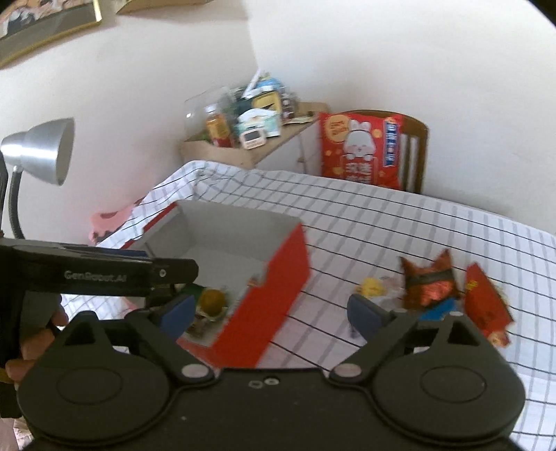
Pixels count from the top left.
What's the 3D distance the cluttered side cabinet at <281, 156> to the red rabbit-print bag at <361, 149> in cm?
I'd say 34.9 centimetres.
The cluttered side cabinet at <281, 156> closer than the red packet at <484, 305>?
no
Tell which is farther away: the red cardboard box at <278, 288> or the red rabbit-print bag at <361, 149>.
I'd go with the red rabbit-print bag.
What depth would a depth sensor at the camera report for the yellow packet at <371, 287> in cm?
Its depth is about 30.7 centimetres.
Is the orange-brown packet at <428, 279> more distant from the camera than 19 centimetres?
yes
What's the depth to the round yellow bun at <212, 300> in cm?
That's 36.2 centimetres.
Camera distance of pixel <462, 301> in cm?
27.2 centimetres or so.
